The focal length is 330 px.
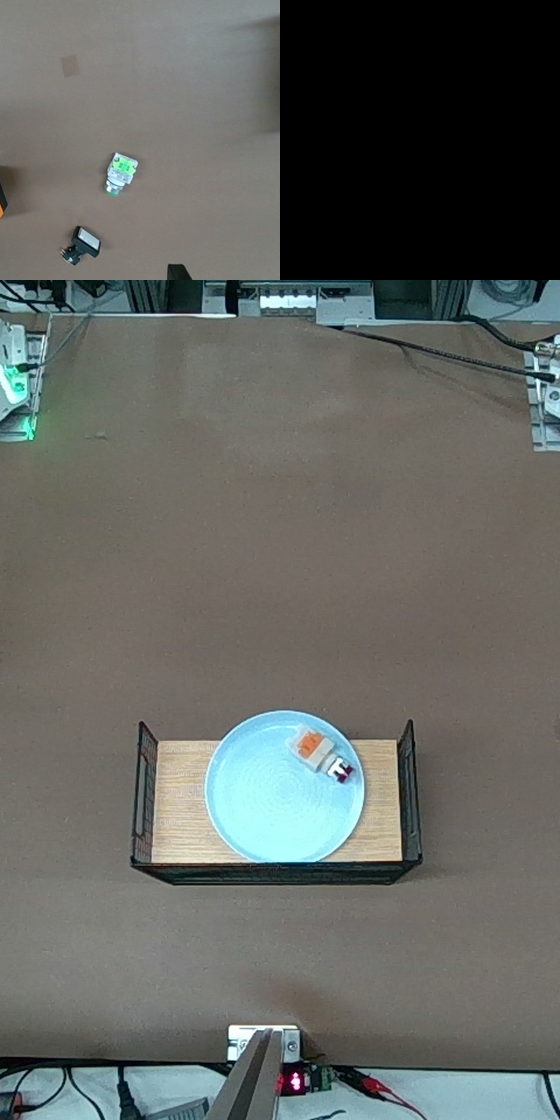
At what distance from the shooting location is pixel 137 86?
51.6cm

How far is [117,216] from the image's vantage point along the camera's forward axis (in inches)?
21.93

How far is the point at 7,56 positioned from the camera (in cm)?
48.0

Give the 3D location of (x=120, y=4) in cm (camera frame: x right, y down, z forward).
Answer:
(-2.9, -19.7, 48.7)

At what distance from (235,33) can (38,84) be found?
0.999 ft

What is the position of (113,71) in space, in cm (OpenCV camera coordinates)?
(-4.1, -10.5, 50.6)

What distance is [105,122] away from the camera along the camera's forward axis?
0.52 metres

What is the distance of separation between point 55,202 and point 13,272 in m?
0.16

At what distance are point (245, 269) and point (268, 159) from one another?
7.97 inches

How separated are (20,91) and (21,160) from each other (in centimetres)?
11.0

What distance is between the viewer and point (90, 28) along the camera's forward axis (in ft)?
1.60

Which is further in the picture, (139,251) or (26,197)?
(139,251)

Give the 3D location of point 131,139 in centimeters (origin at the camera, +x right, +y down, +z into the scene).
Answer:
(-1.4, -0.1, 53.2)

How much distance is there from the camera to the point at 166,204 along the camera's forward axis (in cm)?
56.3

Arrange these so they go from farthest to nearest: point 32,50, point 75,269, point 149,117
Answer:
point 75,269, point 149,117, point 32,50

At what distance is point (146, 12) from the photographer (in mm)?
495

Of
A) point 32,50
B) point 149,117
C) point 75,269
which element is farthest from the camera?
point 75,269

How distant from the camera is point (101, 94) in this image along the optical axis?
0.51 metres

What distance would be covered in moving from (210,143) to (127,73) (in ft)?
0.57

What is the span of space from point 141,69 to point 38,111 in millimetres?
171

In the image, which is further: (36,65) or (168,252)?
(168,252)

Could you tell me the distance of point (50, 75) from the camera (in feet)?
1.62
